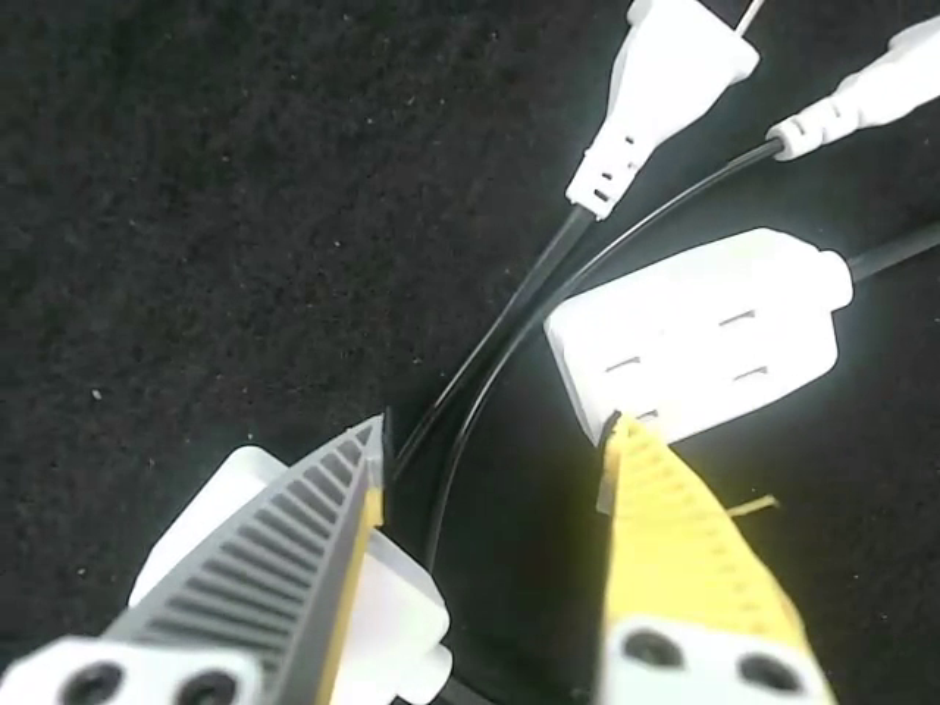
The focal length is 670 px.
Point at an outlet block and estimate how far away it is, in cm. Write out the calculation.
Pixel: (698, 335)
Edges: (567, 390), (850, 279)
Size in the image = sqrt((850 - 567)^2 + (390 - 279)^2) = 304 px
Real size: about 5.9 cm
Depth = focal length * real size / size in the image = 670 * 5.9 / 304 = 13.0 cm
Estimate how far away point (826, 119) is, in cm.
12.1
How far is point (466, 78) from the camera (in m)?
0.120
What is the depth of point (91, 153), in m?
0.115
